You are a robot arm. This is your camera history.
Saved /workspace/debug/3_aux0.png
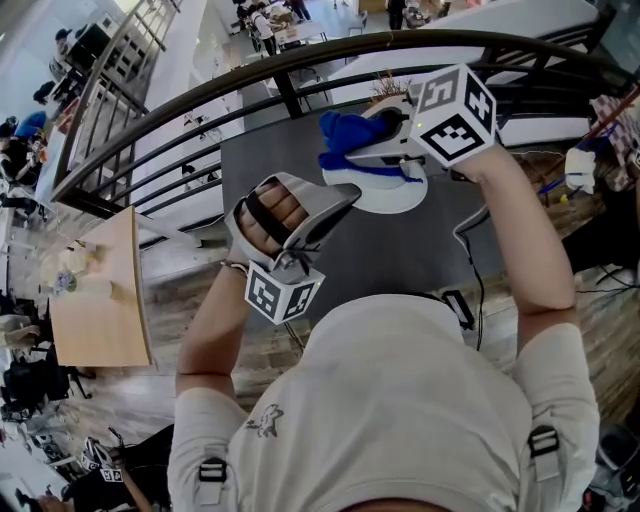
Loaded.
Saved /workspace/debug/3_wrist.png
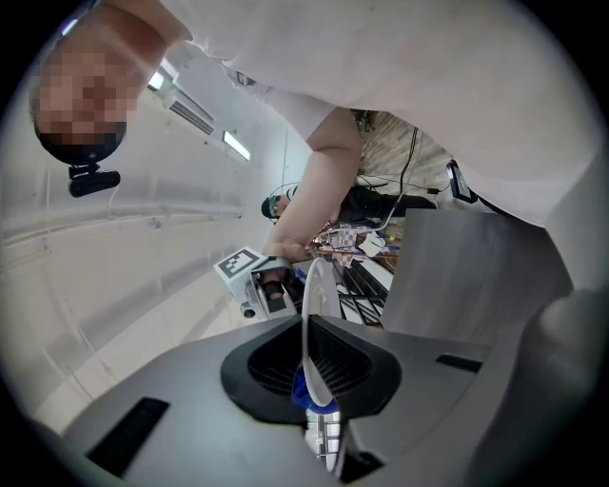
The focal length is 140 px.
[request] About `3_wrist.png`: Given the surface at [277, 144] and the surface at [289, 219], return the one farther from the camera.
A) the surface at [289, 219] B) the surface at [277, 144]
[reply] B) the surface at [277, 144]
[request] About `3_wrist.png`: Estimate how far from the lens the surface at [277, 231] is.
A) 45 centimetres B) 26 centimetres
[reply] B) 26 centimetres
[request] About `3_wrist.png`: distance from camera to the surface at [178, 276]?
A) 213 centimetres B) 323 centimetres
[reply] A) 213 centimetres
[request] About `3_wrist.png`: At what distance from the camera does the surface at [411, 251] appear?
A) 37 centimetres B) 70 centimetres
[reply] B) 70 centimetres
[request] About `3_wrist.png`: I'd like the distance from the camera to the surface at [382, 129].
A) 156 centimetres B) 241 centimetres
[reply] B) 241 centimetres
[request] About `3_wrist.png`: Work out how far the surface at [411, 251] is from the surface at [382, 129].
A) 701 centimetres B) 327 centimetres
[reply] B) 327 centimetres
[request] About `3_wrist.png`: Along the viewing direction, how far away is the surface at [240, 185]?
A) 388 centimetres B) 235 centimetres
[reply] A) 388 centimetres
